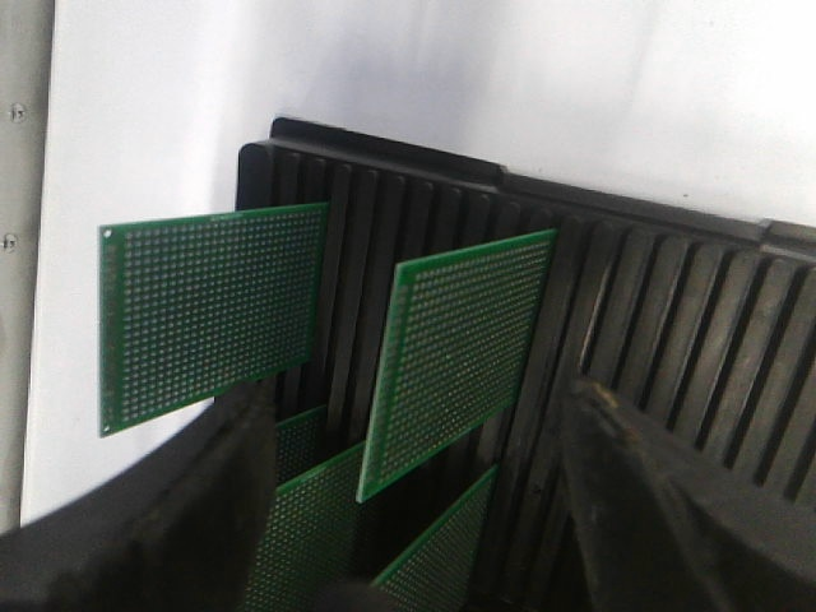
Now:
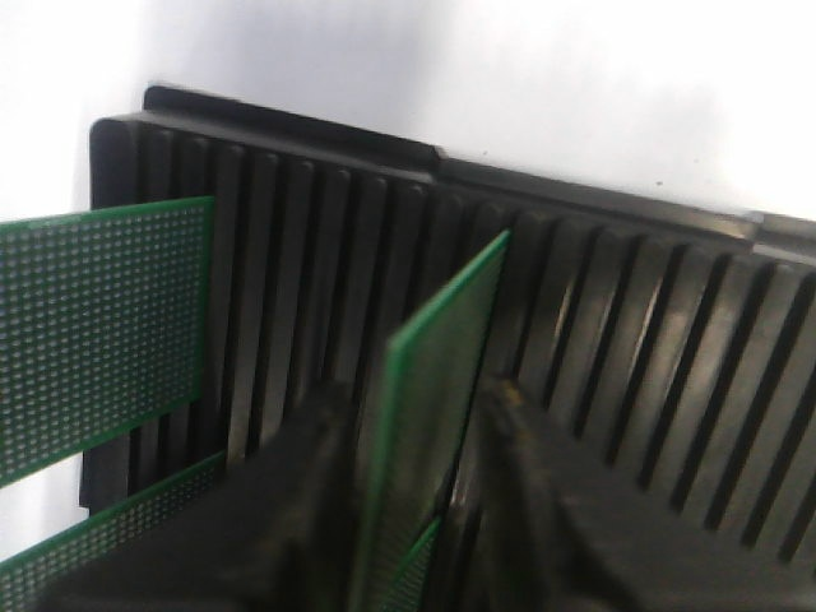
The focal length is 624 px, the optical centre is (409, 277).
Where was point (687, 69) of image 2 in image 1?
[709, 103]
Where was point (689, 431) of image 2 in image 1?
[703, 394]
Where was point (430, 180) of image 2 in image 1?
[495, 190]
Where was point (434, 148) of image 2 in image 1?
[499, 166]
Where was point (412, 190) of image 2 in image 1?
[481, 198]
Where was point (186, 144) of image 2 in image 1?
[310, 163]
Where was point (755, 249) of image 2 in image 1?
[763, 248]
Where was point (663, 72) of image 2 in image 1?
[689, 105]
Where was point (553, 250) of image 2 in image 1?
[592, 246]
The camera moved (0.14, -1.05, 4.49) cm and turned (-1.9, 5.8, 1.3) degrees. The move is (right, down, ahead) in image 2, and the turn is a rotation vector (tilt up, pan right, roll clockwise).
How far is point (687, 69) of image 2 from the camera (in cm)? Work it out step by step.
Match in image 1: (709, 103)
Lens distortion: small
Without the rotation = (709, 103) rotated by (1.9, -5.8, -1.3) degrees = (633, 82)
Shift in x = 633 - 687 = -54 px
Pixels from centre = 633 - 409 = 224 px
Depth = (focal length * move right - pixels from centre * move ahead) / shift = (624 * 0.14 - 224 * 4.49) / (-54) = (87.36 - 1005.76) / (-54) = -918.4 / (-54) = 17.0 cm
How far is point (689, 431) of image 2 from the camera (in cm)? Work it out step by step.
Match in image 1: (703, 394)
Lens distortion: small
Without the rotation = (703, 394) rotated by (1.9, -5.8, -1.3) degrees = (630, 363)
Shift in y = 363 - 431 = -68 px
Pixels from centre = 363 - 277 = 86 px
Depth = (focal length * move down - pixels from centre * move ahead) / shift = (624 * (-1.05) - 86 * 4.49) / (-68) = (-655.2 - 386.14) / (-68) = -1041.34 / (-68) = 15.3 cm
